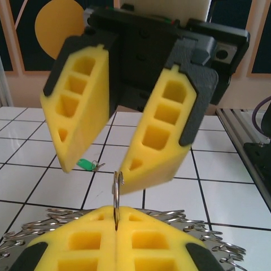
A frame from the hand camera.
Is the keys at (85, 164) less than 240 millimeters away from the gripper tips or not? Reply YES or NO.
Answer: NO
